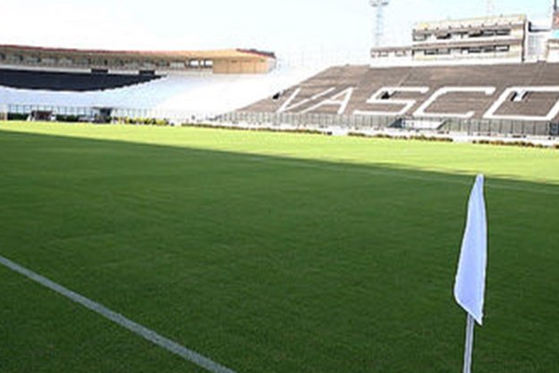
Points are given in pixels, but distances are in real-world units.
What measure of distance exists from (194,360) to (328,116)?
53932 mm

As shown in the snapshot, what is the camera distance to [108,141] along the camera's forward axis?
3151 cm

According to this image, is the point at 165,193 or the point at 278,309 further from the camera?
the point at 165,193

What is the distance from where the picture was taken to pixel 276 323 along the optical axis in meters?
5.05

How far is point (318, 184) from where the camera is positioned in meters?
15.3

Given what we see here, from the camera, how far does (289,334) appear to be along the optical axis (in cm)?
483

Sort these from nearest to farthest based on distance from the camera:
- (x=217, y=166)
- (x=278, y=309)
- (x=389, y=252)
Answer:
(x=278, y=309) < (x=389, y=252) < (x=217, y=166)

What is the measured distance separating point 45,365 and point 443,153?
2807cm

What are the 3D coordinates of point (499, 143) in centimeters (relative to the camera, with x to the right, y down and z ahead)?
(1635, -319, 4285)

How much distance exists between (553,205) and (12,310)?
11.1 m

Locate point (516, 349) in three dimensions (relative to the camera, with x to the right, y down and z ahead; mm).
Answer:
(1916, 1317, 4655)

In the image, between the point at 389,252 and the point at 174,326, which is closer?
the point at 174,326

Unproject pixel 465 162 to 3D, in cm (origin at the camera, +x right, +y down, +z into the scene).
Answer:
(779, -100, 2421)

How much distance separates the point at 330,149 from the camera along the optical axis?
1186 inches

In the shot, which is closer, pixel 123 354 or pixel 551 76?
pixel 123 354

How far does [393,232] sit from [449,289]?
10.00 ft

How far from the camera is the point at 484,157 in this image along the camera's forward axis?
2805 cm

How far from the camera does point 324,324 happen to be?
5086 millimetres

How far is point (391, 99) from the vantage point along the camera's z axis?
60.6 metres

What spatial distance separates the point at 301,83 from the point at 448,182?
191 ft

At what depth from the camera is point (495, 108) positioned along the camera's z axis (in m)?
53.2

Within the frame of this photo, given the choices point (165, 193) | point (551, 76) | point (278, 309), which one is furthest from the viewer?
point (551, 76)

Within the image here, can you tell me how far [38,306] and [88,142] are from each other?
25972mm
